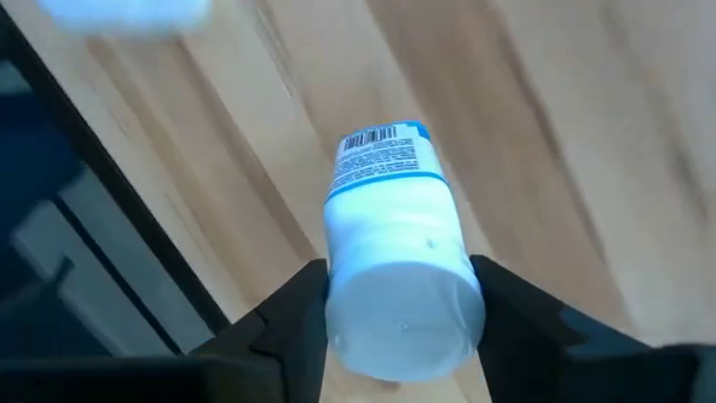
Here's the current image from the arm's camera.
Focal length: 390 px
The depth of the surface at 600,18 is 14 centimetres.
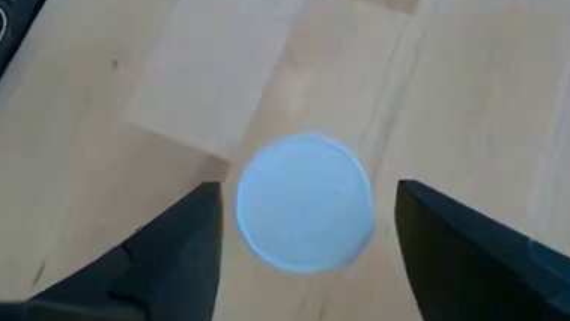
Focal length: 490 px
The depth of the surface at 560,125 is 15 centimetres.
